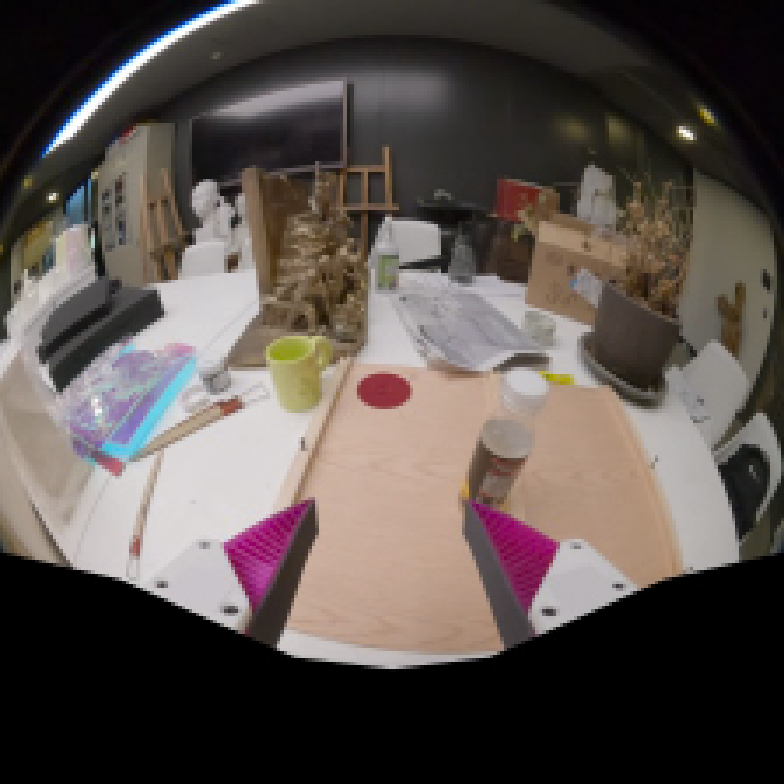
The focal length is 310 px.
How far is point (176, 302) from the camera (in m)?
0.917
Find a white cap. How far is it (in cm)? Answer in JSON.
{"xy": [523, 390], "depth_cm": 24.8}
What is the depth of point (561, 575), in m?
0.076
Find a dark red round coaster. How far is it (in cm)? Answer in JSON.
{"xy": [383, 390], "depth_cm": 54.3}
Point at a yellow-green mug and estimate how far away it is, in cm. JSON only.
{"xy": [299, 386], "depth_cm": 46.3}
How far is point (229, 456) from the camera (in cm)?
41.3
